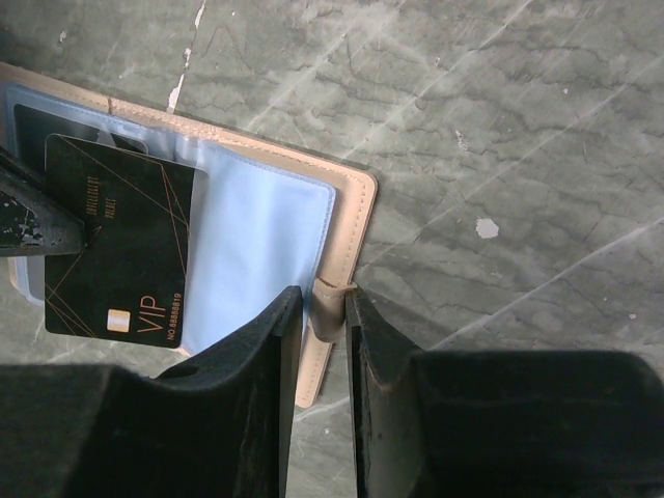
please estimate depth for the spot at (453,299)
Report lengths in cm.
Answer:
14.6 cm
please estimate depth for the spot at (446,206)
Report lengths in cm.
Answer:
13.5 cm
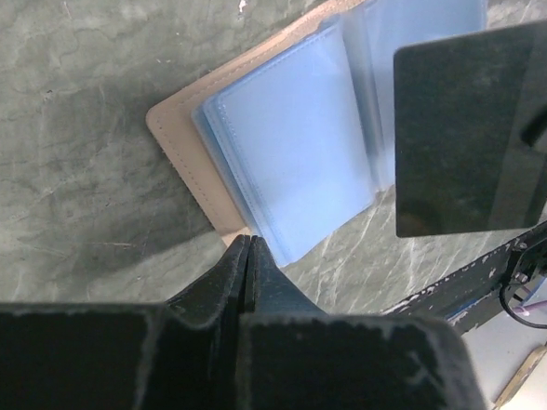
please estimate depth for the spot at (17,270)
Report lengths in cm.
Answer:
12.1 cm
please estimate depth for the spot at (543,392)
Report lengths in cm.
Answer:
77.3 cm
